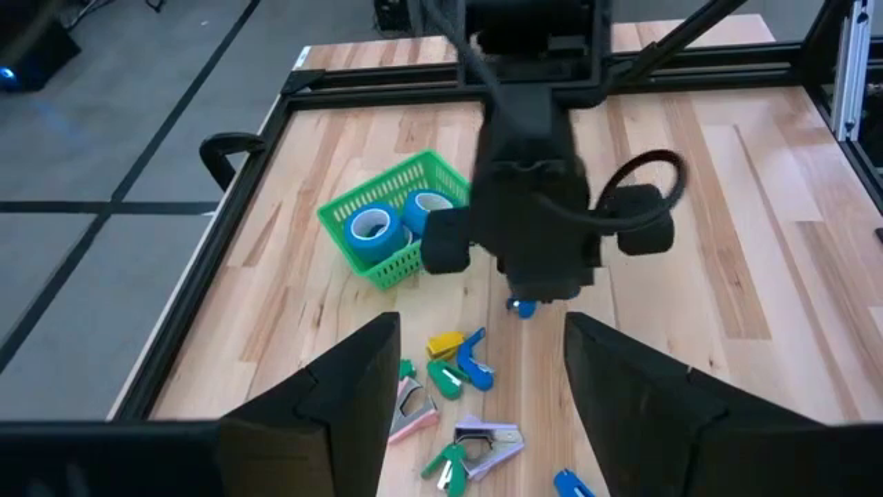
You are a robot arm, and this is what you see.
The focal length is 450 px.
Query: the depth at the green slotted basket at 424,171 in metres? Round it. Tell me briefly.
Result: Close to 0.53 m.
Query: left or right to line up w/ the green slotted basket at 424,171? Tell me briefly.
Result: My answer: left.
